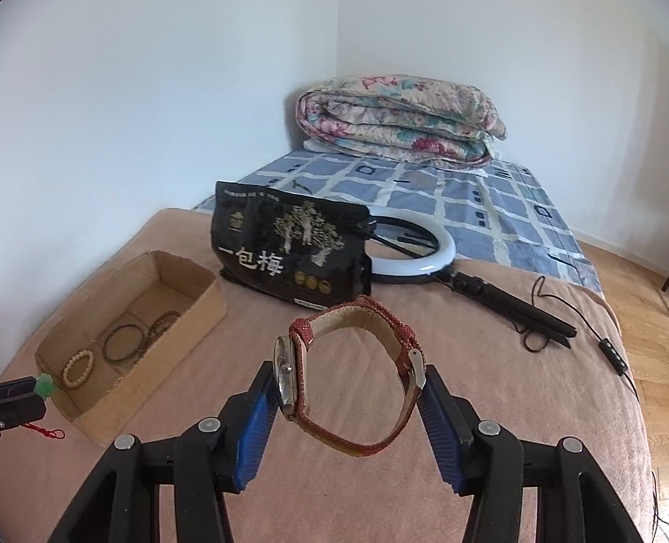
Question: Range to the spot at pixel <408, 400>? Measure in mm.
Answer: Roughly 97 mm.

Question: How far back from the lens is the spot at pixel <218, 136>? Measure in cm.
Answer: Roughly 74.5 cm.

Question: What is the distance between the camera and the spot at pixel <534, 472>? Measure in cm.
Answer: Roughly 5.5 cm.

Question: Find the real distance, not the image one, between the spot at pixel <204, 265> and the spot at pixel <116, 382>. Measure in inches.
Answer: Roughly 10.0 in.

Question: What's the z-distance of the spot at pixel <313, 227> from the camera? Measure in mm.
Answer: Roughly 357 mm.

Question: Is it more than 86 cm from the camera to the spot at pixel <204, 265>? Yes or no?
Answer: No.

